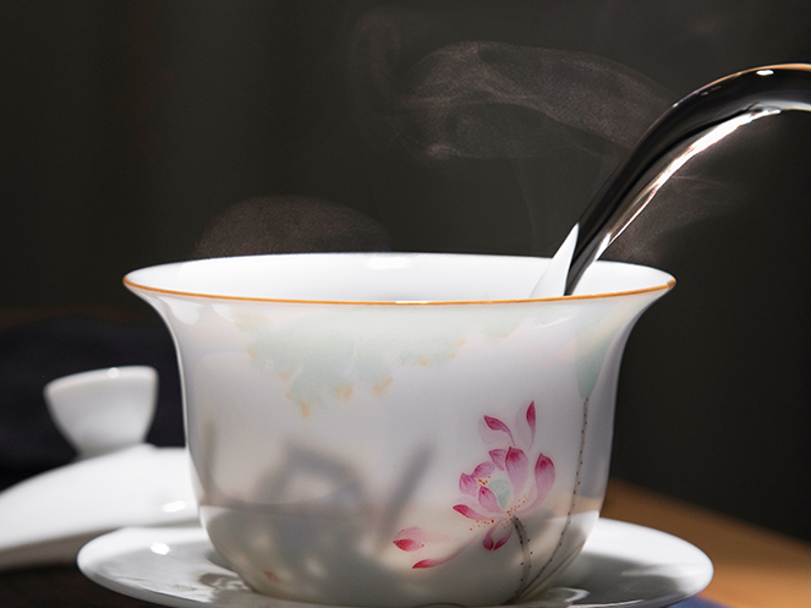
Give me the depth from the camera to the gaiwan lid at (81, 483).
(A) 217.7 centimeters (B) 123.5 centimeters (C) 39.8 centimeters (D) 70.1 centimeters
C
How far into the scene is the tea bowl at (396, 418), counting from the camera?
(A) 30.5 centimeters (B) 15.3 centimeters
A
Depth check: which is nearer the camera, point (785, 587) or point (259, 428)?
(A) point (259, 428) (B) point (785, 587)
A
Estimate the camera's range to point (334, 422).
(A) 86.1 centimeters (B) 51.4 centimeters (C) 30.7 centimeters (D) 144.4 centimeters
C
